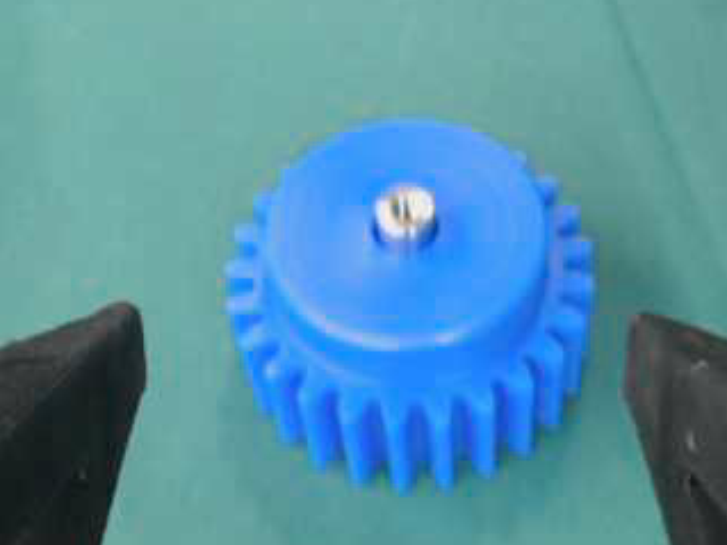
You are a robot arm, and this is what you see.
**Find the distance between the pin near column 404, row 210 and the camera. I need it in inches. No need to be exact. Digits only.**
12

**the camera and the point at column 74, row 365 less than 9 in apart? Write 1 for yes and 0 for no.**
1

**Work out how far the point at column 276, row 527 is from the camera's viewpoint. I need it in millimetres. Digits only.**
319

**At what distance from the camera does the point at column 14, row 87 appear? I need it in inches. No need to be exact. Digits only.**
15

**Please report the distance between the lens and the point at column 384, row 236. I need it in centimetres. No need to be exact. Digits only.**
30

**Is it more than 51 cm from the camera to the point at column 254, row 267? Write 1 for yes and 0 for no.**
0

